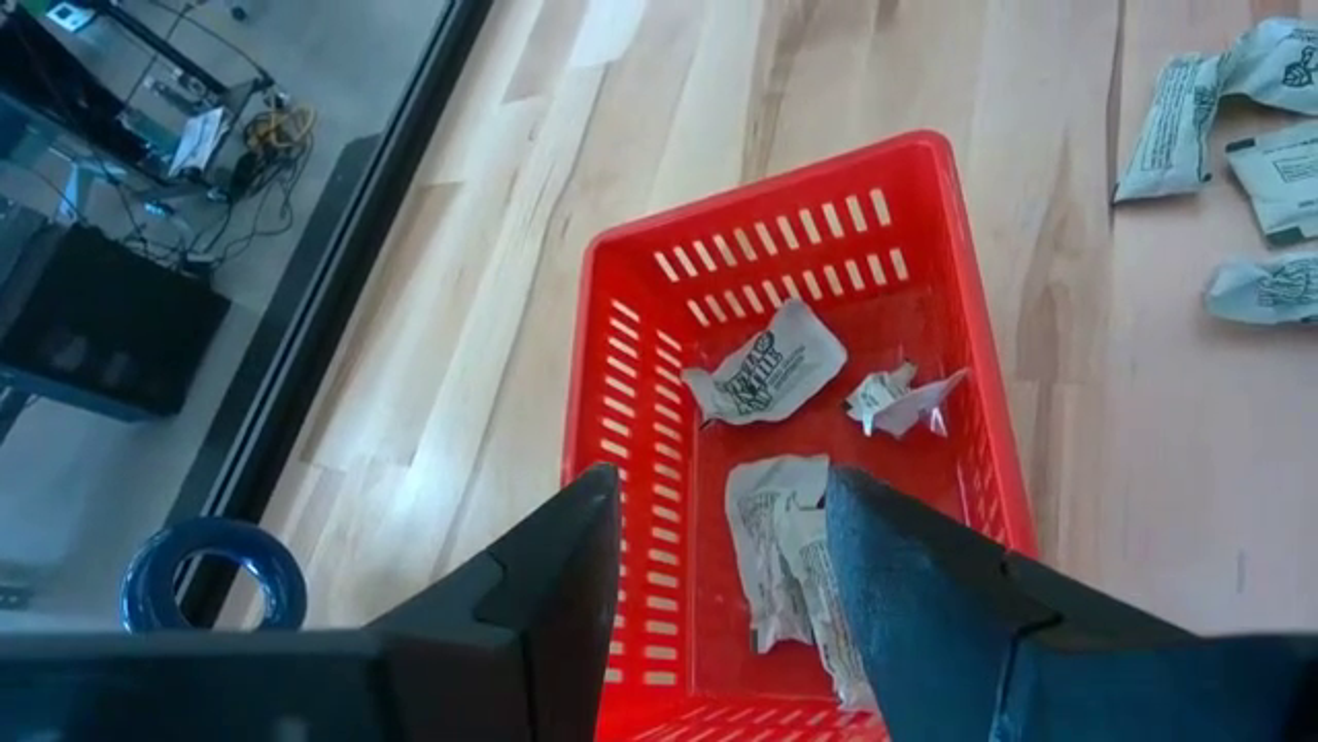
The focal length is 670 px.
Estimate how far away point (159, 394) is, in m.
2.180
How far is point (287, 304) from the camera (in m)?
2.133
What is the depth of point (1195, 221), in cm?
18.7
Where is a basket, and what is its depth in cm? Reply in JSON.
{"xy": [649, 413], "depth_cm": 22.0}
